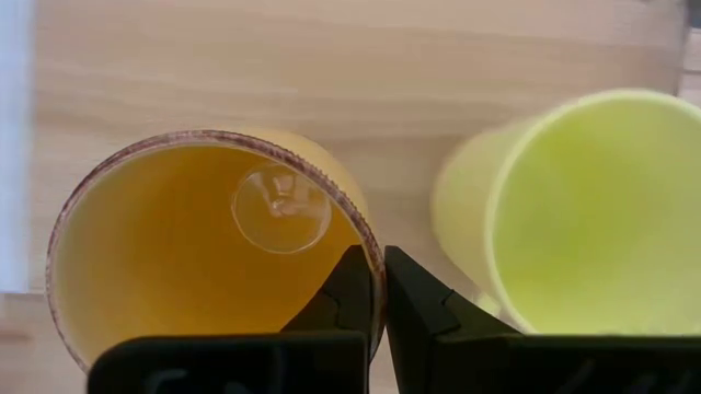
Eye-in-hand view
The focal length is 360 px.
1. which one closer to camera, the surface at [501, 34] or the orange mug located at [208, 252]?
The orange mug located at [208, 252].
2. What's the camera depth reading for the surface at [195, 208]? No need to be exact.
Approximately 141 millimeters.
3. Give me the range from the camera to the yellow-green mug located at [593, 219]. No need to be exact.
Approximately 166 millimeters.
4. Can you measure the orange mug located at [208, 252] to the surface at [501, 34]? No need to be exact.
Approximately 186 millimeters.
